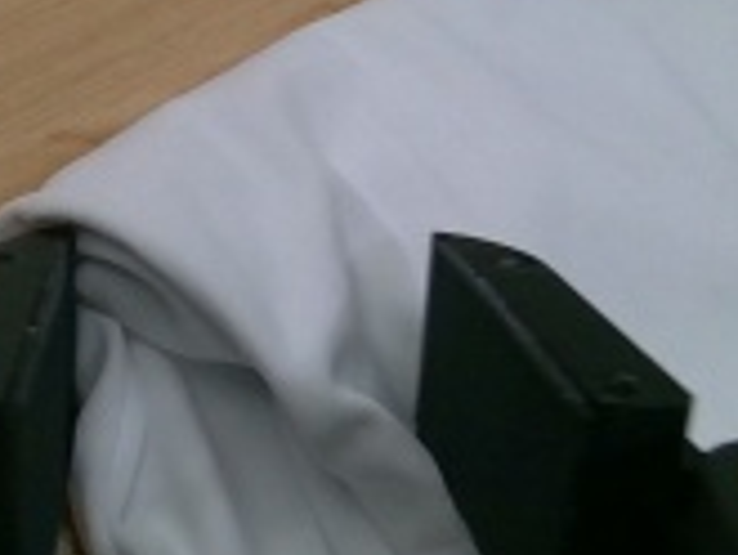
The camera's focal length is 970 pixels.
Of the surface at (395, 346) and the surface at (145, 87), the more distant from the viewpoint is the surface at (145, 87).
Along the camera's viewing axis, the surface at (123, 33) is 13.8 centimeters out.
The nearer to the camera, of the surface at (20, 33) and the surface at (284, 364), is the surface at (284, 364).
